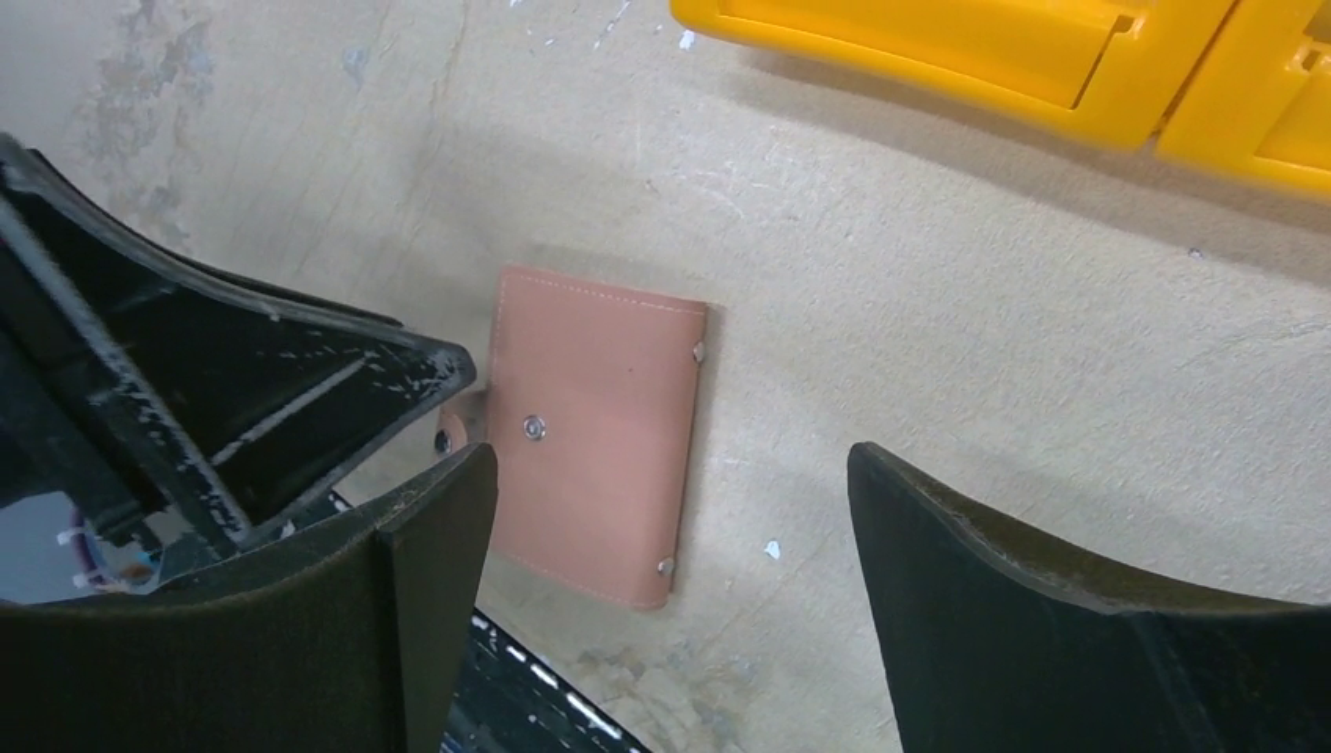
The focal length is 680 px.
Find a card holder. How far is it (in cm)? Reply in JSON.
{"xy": [594, 344], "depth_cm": 22.1}
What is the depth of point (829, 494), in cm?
21.0
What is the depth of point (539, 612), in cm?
26.8
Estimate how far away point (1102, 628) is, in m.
0.06
